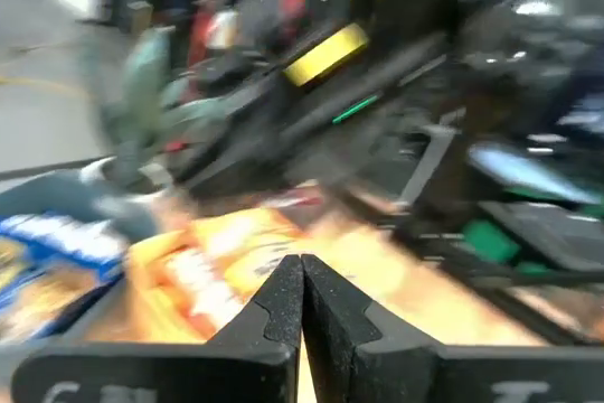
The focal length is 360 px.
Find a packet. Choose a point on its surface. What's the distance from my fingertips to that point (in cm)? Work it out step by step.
Where the fingertips would meet: at (297, 268), depth ≈ 11.0 cm
Packet: at (77, 250), depth ≈ 30.9 cm
Forward = object depth - fingertip depth = 30.9 - 11.0 = 19.9 cm
Right of the fingertips ≈ -17.0 cm
Down from the fingertips ≈ 1.9 cm
Total distance = sqrt(forward^2 + right^2 + down^2) = sqrt(19.9^2 + (-17.0)^2 + 1.9^2) = 26.2 cm
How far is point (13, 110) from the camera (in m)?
2.16
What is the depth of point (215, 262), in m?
0.36
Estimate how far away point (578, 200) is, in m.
1.16
